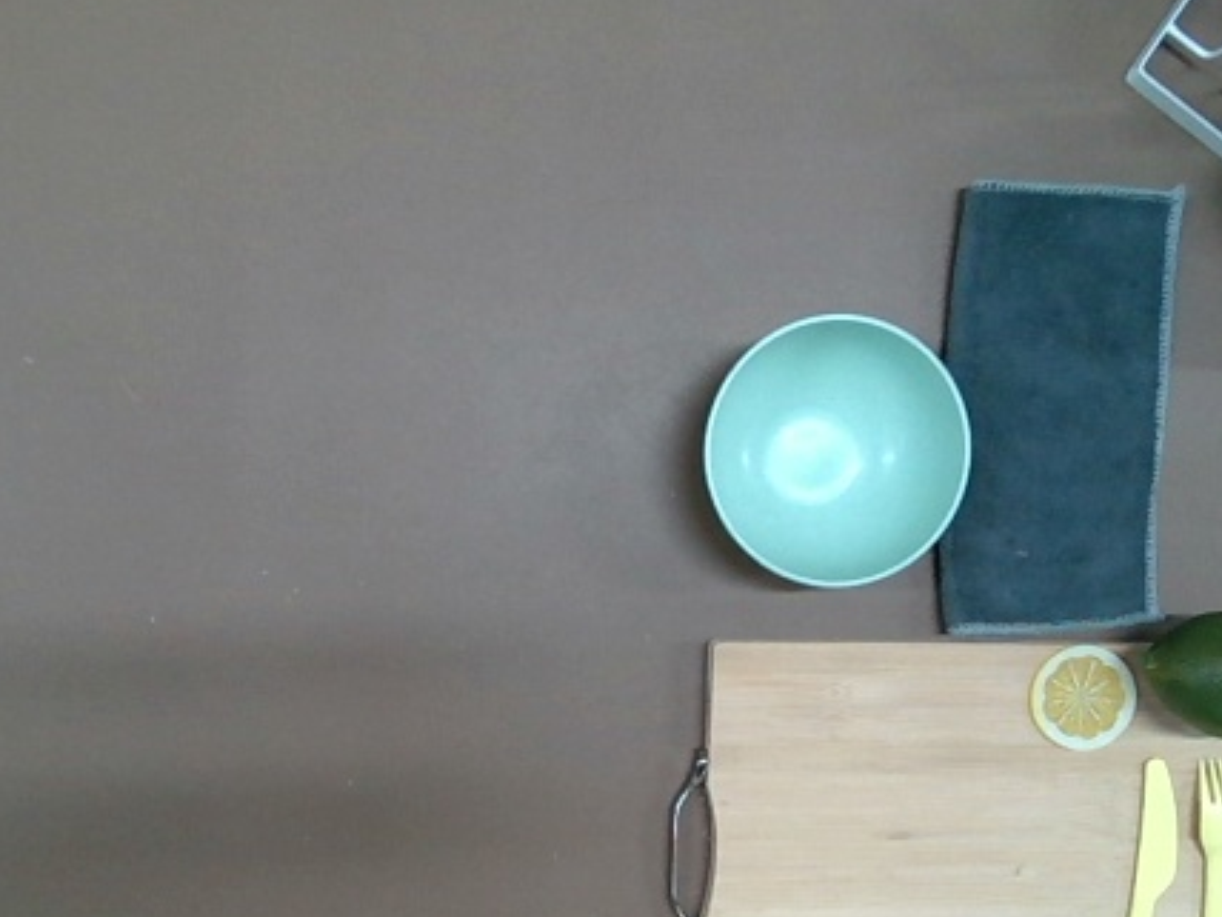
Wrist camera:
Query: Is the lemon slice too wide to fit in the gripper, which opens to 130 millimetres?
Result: No.
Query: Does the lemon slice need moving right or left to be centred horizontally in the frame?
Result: Left.
